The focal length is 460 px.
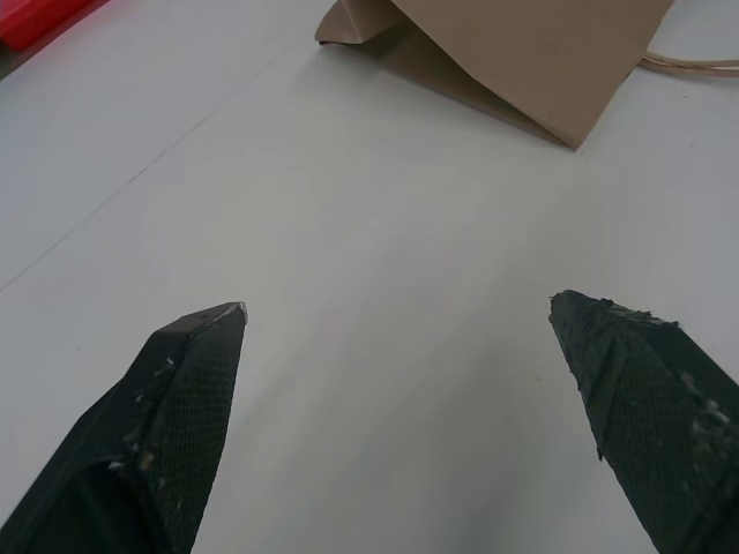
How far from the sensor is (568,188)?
0.193m

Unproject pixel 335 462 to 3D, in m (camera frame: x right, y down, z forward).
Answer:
(-0.011, 0.061, 0.150)

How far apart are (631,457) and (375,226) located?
0.465 feet

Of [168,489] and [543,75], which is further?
[543,75]

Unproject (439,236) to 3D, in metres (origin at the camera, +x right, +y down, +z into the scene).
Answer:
(0.029, -0.018, 0.191)

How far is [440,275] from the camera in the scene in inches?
7.15

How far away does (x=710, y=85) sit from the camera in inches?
8.06

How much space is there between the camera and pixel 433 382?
0.159 meters

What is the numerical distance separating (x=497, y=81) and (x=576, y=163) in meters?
0.051

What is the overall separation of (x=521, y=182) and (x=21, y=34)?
1.173ft

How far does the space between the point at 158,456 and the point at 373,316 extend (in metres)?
0.122

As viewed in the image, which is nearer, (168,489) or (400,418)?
(168,489)

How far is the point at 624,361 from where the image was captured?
0.247ft

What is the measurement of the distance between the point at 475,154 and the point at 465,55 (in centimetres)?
4.2

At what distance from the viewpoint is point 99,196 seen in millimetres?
250

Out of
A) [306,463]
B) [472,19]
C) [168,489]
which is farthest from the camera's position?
[472,19]

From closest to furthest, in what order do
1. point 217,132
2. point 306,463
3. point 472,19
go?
point 306,463
point 472,19
point 217,132

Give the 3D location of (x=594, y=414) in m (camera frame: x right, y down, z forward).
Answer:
(0.042, 0.026, 0.085)

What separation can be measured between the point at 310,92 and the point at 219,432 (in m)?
0.214

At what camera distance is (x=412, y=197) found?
20.4 cm

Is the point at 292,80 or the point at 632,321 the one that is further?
the point at 292,80

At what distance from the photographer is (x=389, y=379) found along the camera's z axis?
16.4 centimetres

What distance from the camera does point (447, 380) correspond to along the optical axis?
0.158 metres
